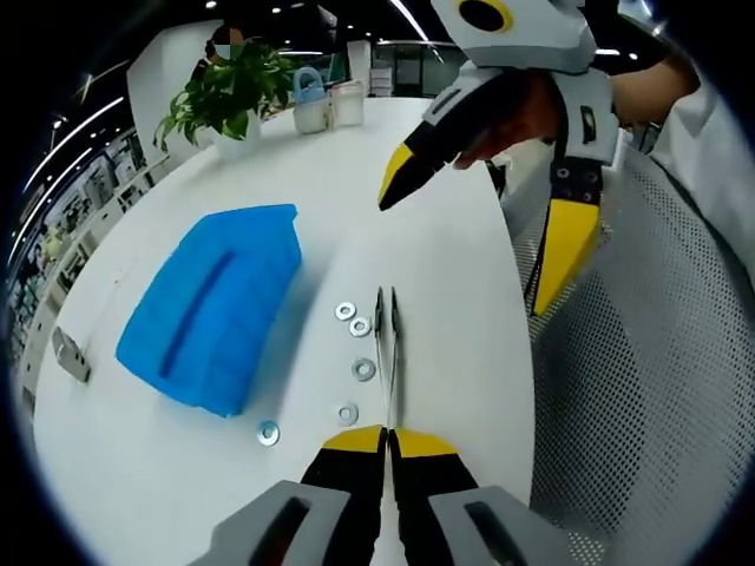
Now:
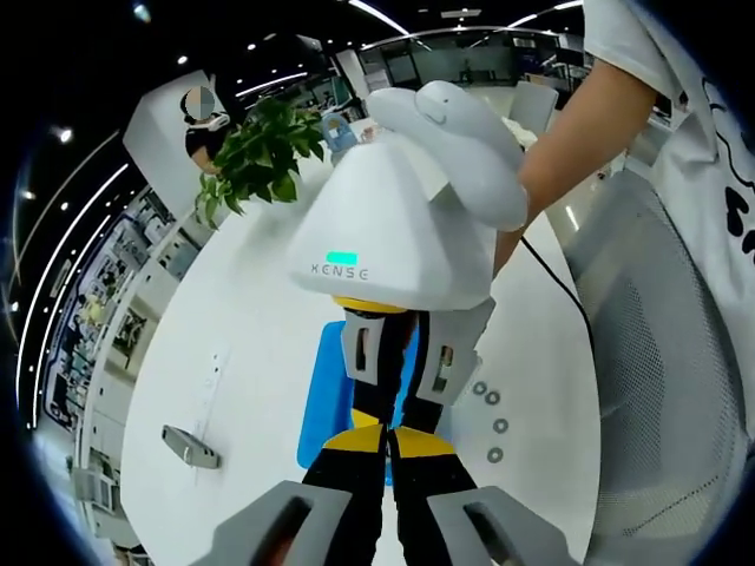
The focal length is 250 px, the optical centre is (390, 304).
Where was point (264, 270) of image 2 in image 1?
[193, 196]
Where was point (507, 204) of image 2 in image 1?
moved
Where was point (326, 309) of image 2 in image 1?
hidden
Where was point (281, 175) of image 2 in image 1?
[239, 110]
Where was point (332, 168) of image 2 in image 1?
[296, 125]
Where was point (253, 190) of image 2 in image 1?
[209, 121]
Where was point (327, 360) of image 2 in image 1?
[190, 253]
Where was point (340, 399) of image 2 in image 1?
[191, 304]
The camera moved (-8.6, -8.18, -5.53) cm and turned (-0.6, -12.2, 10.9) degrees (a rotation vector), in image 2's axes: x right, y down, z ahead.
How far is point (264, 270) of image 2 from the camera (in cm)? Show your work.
Match in image 1: (193, 196)
Lens distortion: too large to triangulate
Depth ≈ 50.6 cm
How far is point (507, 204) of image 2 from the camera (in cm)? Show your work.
Match in image 1: it moved, so can't triangulate
Depth ≈ 5.3 cm
